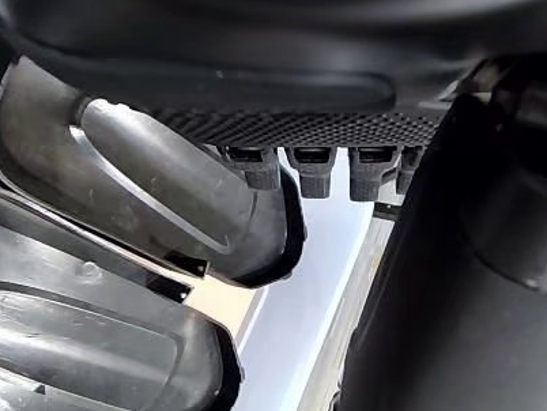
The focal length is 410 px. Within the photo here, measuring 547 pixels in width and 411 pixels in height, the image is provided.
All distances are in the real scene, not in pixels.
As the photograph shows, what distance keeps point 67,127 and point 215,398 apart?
0.281 m

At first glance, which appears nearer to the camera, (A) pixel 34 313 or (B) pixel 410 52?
(B) pixel 410 52

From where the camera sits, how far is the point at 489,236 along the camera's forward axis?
2.18 inches

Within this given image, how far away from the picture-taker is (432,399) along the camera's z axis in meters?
0.069

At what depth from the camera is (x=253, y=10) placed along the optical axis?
0.167 ft

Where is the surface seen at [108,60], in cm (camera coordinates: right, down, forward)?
(-2.2, -1.9, 6.2)

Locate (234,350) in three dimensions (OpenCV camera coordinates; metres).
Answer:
(-0.038, 0.147, 0.421)

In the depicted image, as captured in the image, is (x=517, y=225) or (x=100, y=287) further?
(x=100, y=287)

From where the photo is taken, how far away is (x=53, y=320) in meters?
0.306

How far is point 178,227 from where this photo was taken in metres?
0.359

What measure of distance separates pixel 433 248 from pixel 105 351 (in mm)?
328

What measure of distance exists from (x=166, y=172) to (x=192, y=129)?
0.256m

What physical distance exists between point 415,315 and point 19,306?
29.1 centimetres

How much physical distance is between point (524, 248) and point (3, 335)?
1.041ft

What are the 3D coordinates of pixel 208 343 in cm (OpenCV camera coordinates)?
(-6.1, 13.5, 41.1)

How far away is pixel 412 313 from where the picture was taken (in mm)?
68

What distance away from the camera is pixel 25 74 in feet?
0.880

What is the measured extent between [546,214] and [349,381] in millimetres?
58

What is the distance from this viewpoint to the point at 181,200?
0.357 metres

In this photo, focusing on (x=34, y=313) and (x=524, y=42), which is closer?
(x=524, y=42)

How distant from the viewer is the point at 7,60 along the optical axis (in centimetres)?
24.5
